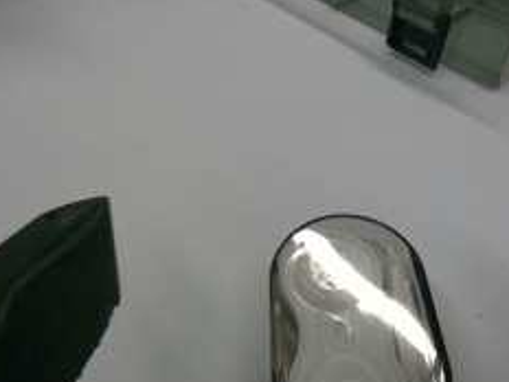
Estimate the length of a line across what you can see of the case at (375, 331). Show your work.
Actual size ~ 3.9 cm
Endpoints: (270, 331), (439, 331)
Size in pixels = 439 - 270 = 169 px
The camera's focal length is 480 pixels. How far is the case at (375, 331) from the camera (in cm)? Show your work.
Depth = focal length * actual size / size in pixels = 480 * 3.9 / 169 = 11.1 cm
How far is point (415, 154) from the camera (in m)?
0.18
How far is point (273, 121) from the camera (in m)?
0.19
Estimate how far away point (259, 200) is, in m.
0.16
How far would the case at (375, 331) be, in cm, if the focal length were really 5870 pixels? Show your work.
Depth = focal length * actual size / size in pixels = 5870 * 3.9 / 169 = 135.5 cm
